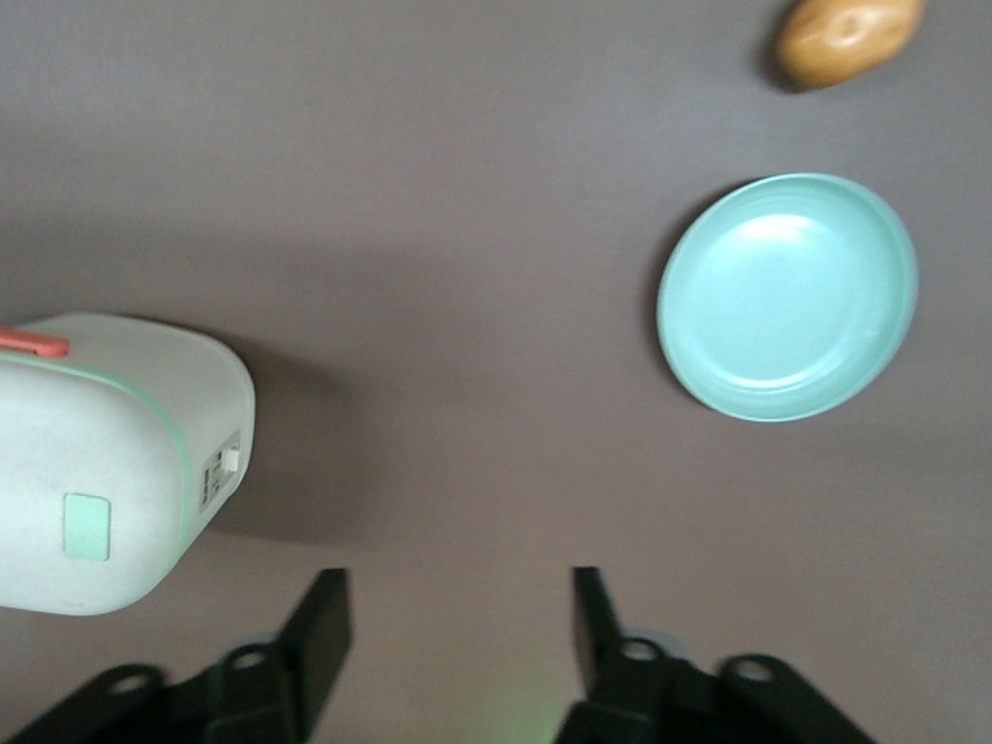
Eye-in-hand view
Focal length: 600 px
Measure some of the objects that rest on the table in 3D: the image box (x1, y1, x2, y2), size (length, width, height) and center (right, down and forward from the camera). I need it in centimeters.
- turquoise plate: [657, 174, 918, 422]; [19.7, 19.3, 2.0]; [22.9, -5.6, 47.8] cm

